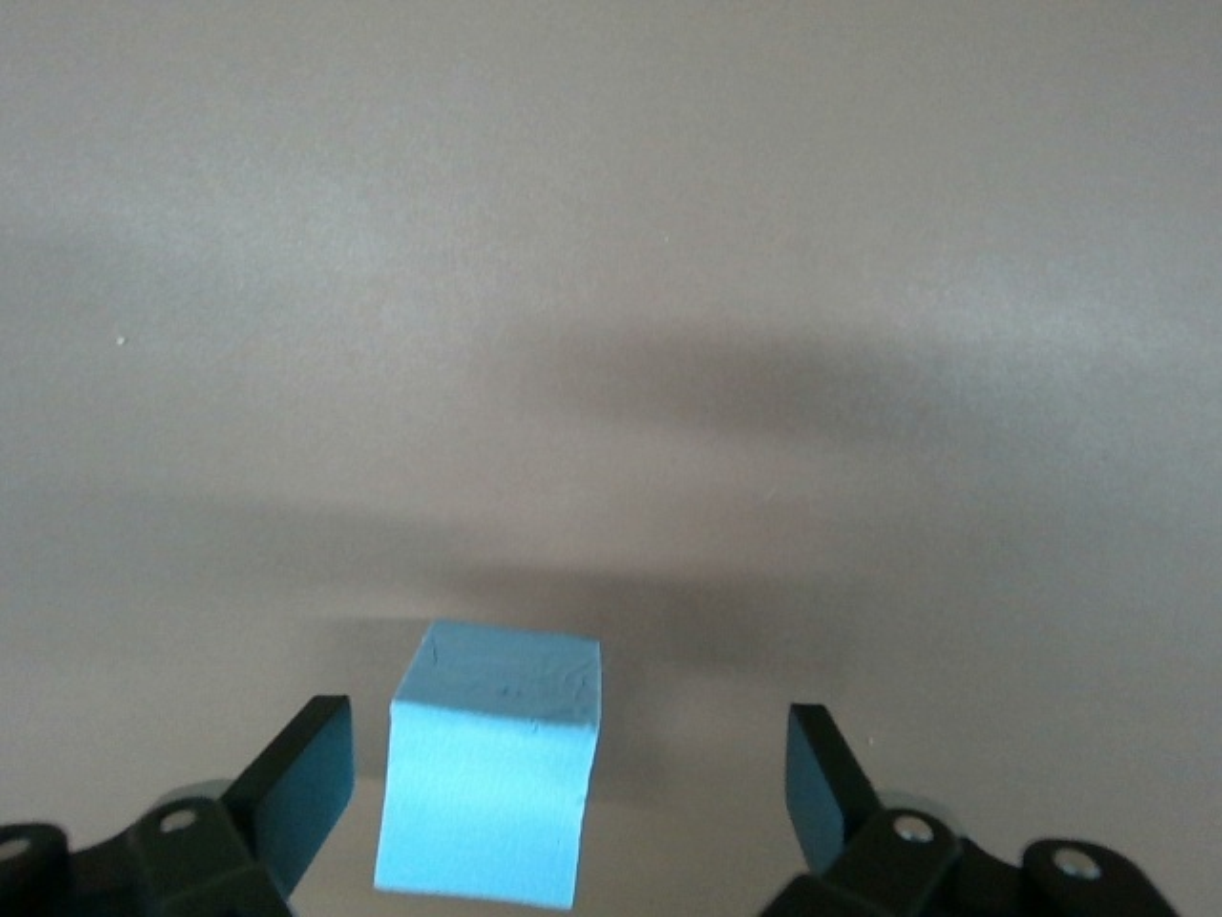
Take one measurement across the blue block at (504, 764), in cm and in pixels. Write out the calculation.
Actual size: about 5.4 cm
Endpoints: (390, 753), (588, 773)
Apparent size = sqrt((588 - 390)^2 + (773 - 753)^2) = 199 px
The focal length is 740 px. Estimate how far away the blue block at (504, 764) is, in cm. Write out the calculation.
Distance from the camera = focal length * actual size / apparent size = 740 * 5.4 / 199 = 20.1 cm
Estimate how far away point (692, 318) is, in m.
0.244
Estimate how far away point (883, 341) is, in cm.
24.7
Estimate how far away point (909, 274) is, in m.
0.243
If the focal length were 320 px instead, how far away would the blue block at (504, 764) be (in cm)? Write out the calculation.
Distance from the camera = focal length * actual size / apparent size = 320 * 5.4 / 199 = 8.7 cm
